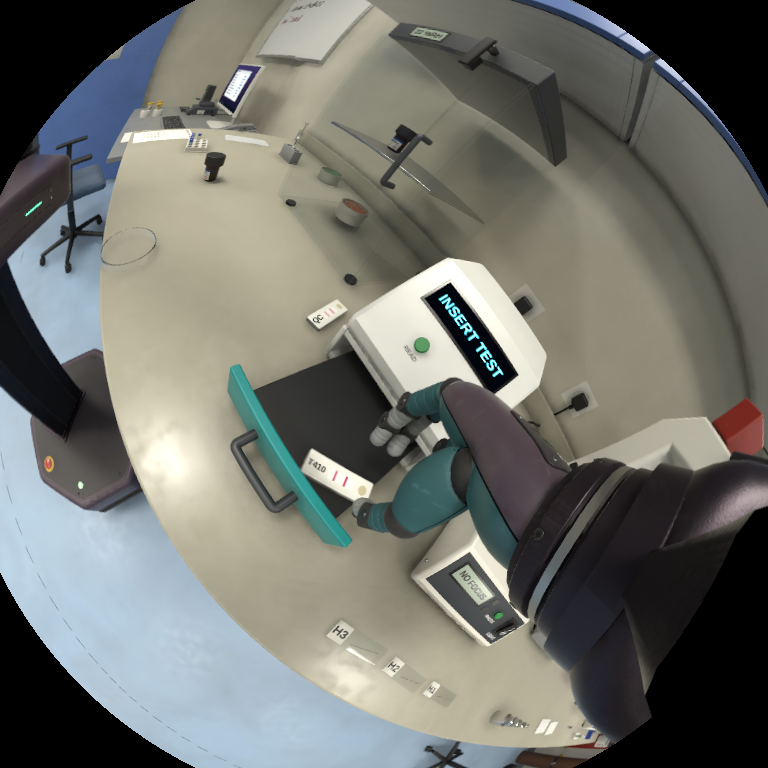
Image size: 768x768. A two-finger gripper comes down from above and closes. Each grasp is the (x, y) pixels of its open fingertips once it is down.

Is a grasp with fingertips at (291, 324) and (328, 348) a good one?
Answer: No

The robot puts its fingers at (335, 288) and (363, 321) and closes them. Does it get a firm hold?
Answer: No

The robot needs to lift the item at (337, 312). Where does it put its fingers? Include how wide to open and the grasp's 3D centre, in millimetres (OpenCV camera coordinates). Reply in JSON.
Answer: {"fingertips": [[316, 305], [338, 327]], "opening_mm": 46, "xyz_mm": [-80, -95, 347]}

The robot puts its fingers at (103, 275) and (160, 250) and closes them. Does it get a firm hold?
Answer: Yes

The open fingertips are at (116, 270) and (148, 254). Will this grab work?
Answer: No

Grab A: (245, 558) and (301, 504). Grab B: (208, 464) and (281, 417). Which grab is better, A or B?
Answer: B

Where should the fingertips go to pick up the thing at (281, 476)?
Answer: [[219, 456], [312, 483]]

